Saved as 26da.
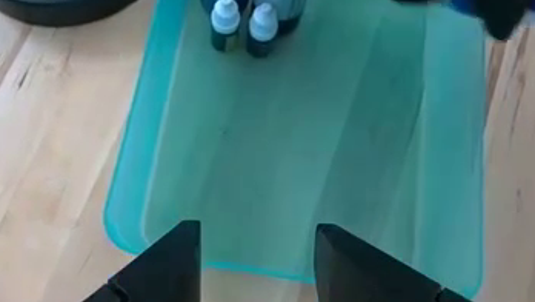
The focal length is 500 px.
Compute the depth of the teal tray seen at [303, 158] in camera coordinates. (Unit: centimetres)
32.6
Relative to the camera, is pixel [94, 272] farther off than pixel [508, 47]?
No
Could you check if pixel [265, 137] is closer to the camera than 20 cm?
No
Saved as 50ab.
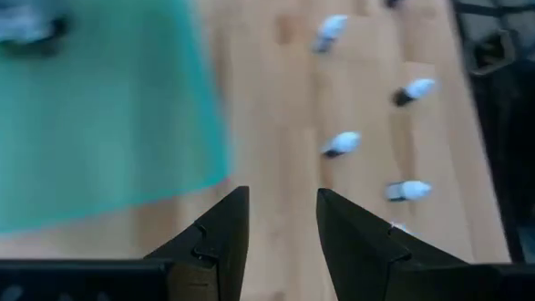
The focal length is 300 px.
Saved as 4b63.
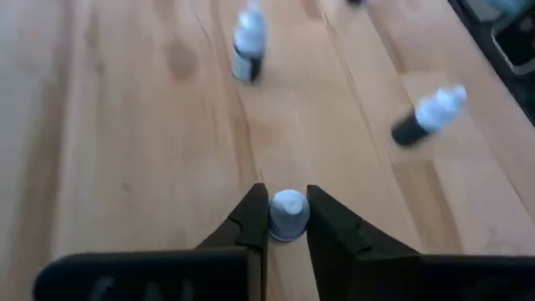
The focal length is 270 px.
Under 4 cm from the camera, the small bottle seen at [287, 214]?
No
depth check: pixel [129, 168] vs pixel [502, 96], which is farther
pixel [502, 96]
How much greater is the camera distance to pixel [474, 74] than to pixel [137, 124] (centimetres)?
6.8
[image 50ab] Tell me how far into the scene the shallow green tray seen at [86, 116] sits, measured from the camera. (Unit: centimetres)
24.8
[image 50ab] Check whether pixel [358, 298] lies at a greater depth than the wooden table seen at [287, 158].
No
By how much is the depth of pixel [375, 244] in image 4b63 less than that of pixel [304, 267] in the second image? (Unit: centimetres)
20.5
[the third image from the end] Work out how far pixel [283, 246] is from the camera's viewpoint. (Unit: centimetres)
30.7
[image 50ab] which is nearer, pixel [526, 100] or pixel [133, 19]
pixel [133, 19]
